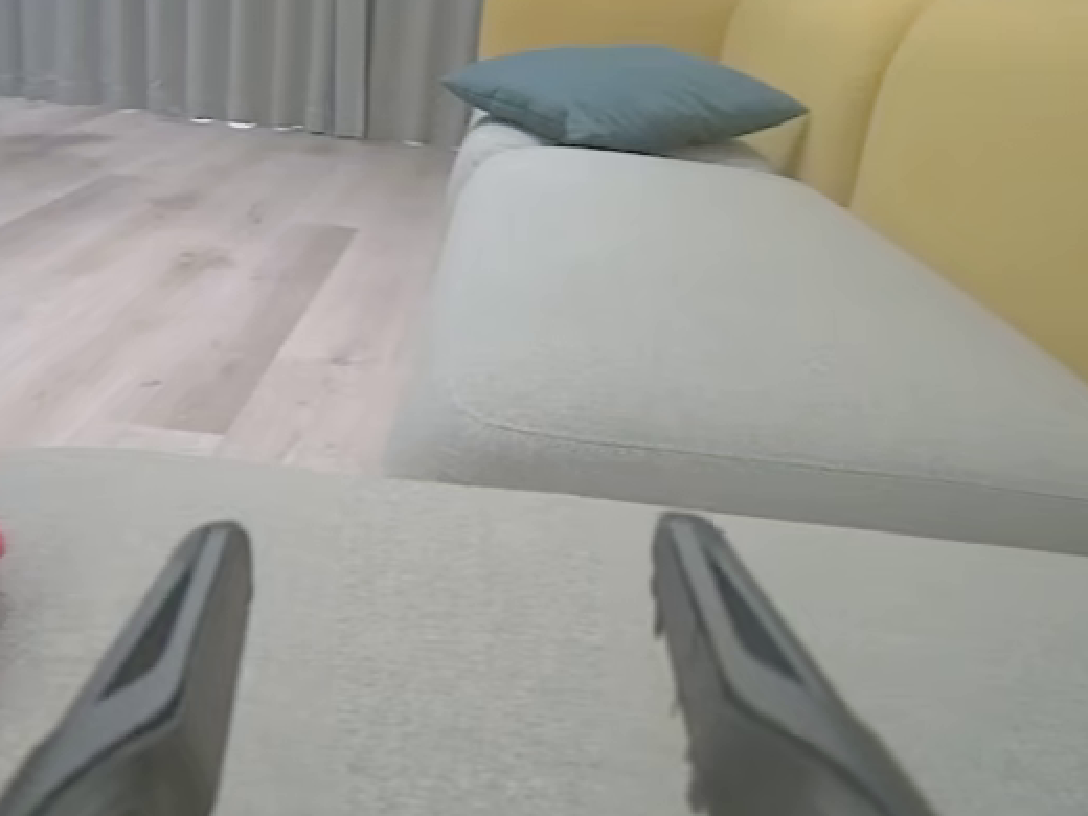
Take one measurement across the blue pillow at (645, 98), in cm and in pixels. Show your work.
Physical span ≈ 64.8 cm
Edge pixels: (446, 80), (805, 114)
Span in pixels = √((805 - 446)² + (114 - 80)²) = 361 px
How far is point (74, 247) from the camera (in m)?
2.083
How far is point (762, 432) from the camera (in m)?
0.670
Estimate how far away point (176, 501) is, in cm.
46.4
